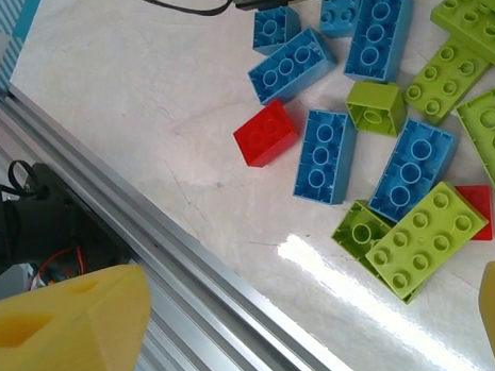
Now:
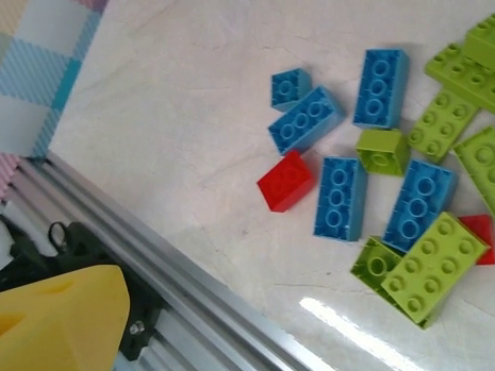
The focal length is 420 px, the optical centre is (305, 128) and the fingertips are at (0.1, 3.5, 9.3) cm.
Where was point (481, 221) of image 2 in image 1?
[481, 192]
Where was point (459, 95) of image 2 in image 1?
[468, 47]
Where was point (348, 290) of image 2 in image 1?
[328, 254]
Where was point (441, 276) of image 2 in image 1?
[433, 252]
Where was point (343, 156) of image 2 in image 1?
[331, 110]
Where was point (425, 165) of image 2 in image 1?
[422, 126]
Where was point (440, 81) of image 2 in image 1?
[448, 30]
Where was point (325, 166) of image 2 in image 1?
[310, 119]
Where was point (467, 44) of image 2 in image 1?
out of view
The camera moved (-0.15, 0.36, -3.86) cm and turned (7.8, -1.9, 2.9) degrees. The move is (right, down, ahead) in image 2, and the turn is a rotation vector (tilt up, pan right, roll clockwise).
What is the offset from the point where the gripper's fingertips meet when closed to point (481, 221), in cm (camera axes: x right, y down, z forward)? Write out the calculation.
In image 1: (481, 192)
Lens distortion: small
With the camera's turn undone = (481, 192) rotated by (-7.8, 1.9, -2.9) degrees = (508, 244)
Disparity in x = 508 − 481 = 27 px
Pixels from centre = 508 − 305 = 203 px
Depth = (focal length × move right − pixels from centre × move ahead) ÷ disparity = (420 × (-0.15) − 203 × (-3.86)) ÷ 27 = (-63 − (-783.58)) ÷ 27 = 720.58 ÷ 27 = 26.7 cm
Right of the camera = (x − centre x) × depth ÷ focal length = (481 − 305) × 26.7 ÷ 420 = 11.2 cm
Down from the camera = (y − centre y) × depth ÷ focal length = (221 − 128) × 26.7 ÷ 420 = 5.9 cm
From the fingertips = (right, down, depth) − fingertips = (11.2, 5.9, 26.7) − (0.1, 3.5, 9.3) = (11.1, 2.4, 17.4) cm
Between the fingers? no
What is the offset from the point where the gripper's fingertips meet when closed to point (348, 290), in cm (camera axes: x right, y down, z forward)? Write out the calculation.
In image 1: (328, 254)
Lens distortion: small
With the camera's turn undone = (328, 254) rotated by (-7.8, 1.9, -2.9) degrees = (352, 318)
Disparity in y = 318 − 290 = 28 px
Pixels from centre = 318 − 128 = 190 px
Depth = (focal length × move down − pixels from centre × move ahead) ÷ disparity = (420 × 0.36 − 190 × (-3.86)) ÷ 28 = (151.2 − (-733.4)) ÷ 28 = 884.6 ÷ 28 = 31.6 cm
Right of the camera = (x − centre x) × depth ÷ focal length = (348 − 305) × 31.6 ÷ 420 = 3.2 cm
Down from the camera = (y − centre y) × depth ÷ focal length = (290 − 128) × 31.6 ÷ 420 = 12.2 cm
From the fingertips = (right, down, depth) − fingertips = (3.2, 12.2, 31.6) − (0.1, 3.5, 9.3) = (3.1, 8.7, 22.3) cm
Between the fingers? no
